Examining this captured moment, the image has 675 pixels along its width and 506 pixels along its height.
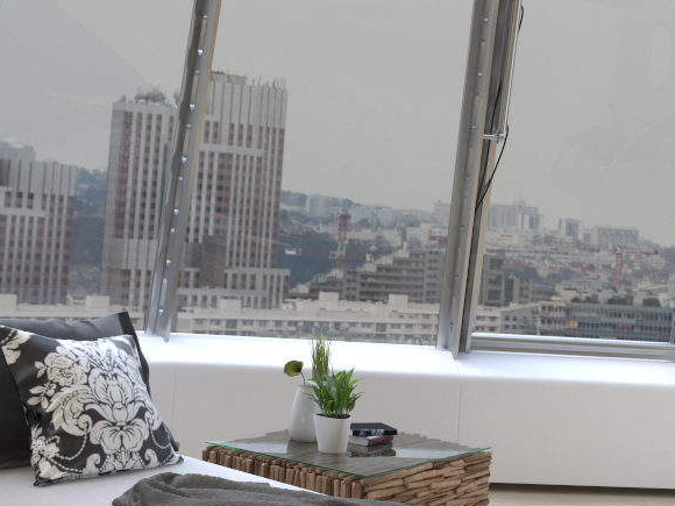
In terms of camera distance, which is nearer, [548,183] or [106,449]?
[106,449]

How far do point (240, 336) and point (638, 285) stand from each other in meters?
2.40

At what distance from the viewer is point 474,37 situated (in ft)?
18.5

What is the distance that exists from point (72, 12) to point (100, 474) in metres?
2.57

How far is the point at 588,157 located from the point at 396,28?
1.35 metres

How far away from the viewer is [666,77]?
19.0 feet

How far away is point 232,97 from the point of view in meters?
5.73

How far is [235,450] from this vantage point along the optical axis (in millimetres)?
4468

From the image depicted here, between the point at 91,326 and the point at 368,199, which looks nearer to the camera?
the point at 91,326

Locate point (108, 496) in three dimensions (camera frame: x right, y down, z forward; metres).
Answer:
(-0.72, 0.76, 3.36)

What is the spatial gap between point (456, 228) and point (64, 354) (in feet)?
9.30

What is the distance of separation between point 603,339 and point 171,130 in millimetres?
2792

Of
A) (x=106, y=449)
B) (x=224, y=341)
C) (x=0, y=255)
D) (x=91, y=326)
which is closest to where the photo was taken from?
(x=106, y=449)

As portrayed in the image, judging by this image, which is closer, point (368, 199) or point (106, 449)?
point (106, 449)

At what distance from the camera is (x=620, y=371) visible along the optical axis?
5.90 m

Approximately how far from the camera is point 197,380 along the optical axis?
5.61 meters

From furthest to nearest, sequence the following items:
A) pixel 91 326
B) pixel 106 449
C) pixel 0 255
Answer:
1. pixel 0 255
2. pixel 91 326
3. pixel 106 449

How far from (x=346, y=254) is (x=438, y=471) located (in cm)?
193

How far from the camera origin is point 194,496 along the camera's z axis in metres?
3.27

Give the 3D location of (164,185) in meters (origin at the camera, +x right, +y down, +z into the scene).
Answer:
(-0.96, -0.38, 5.83)

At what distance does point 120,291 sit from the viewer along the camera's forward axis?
5904 millimetres

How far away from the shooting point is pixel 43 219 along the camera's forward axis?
552cm

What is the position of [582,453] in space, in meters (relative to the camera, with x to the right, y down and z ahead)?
(1.37, 1.12, 5.73)
